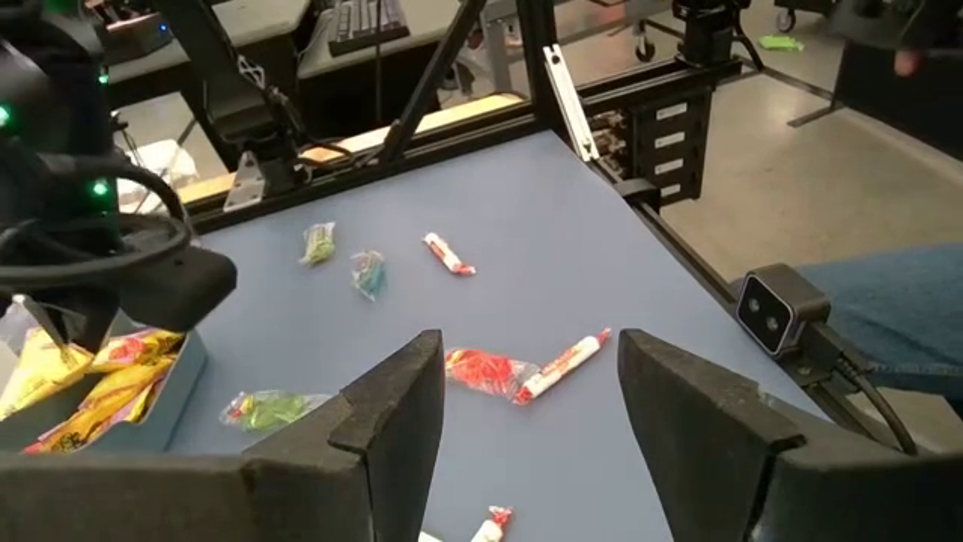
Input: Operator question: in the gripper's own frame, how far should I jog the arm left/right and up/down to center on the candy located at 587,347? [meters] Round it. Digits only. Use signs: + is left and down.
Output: [-0.06, +0.11]
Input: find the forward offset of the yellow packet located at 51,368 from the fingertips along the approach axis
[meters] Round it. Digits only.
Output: 0.22
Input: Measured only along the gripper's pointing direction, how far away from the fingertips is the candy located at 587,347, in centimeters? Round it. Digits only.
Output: 22
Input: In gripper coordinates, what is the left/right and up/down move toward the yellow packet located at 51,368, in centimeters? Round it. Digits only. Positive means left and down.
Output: [+33, +13]
